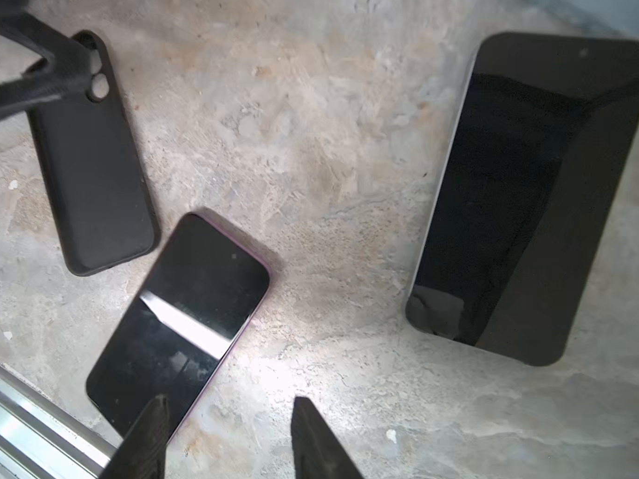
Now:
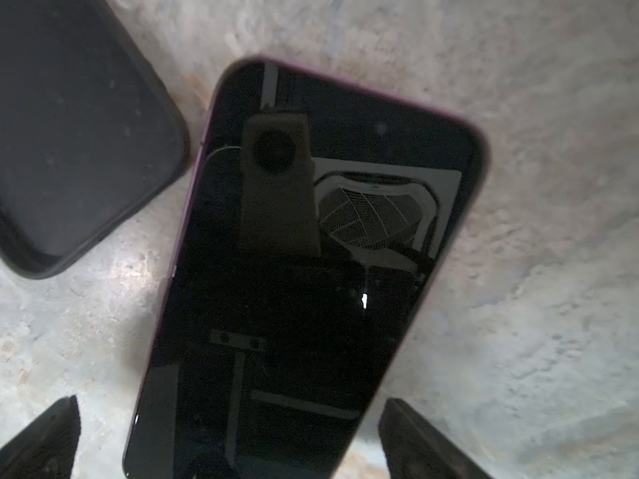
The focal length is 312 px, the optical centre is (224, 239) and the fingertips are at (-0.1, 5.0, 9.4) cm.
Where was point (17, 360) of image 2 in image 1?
[50, 312]
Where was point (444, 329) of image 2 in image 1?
[247, 364]
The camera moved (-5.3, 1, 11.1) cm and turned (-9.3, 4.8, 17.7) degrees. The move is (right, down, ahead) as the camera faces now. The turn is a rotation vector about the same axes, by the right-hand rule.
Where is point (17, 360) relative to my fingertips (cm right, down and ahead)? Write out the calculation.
Match in image 1: (50, 312)
Lens distortion: small
Without the rotation = (50, 312) rotated by (9.3, -4.8, -17.7) degrees = (46, 316)
Parallax in y = 316 − 360 = -44 px
Pixels from centre = 316 − 239 = 77 px
Depth = (focal length × move down − pixels from centre × move ahead) / parallax = (312 × 1 − 77 × 11.1) / (-44) = (312 − 854.7) / (-44) = -542.7 / (-44) = 12.3 cm
Right of the camera ≈ -8.1 cm
Down from the camera ≈ 4.4 cm
From the fingertips = (right, down, depth) − fingertips = (-8.1, 4.4, 12.3) − (-0.1, 5.0, 9.4) = (-8.0, -0.6, 2.9) cm
Would the fingertips close on that exact spot? no
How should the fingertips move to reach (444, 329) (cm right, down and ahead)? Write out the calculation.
Match in image 1: (247, 364)
Lens distortion: small
Without the rotation = (247, 364) rotated by (9.3, -4.8, -17.7) degrees = (248, 300)
Parallax in x = 248 − 444 = -196 px
Pixels from centre = 248 − 224 = 24 px
Depth = (focal length × move right − pixels from centre × move ahead) / parallax = (312 × (-5.3) − 24 × 11.1) / (-196) = (-1653.6 − 266.4) / (-196) = -1920 / (-196) = 9.8 cm
Right of the camera = (x − centre x) × depth / focal length = (444 − 224) × 9.8 / 312 = 6.9 cm
Down from the camera = (y − centre y) × depth / focal length = (329 − 239) × 9.8 / 312 = 2.8 cm
From the fingertips = (right, down, depth) − fingertips = (6.9, 2.8, 9.8) − (-0.1, 5.0, 9.4) = (7.0, -2.2, 0.4) cm
Would the fingertips close on that exact spot? no
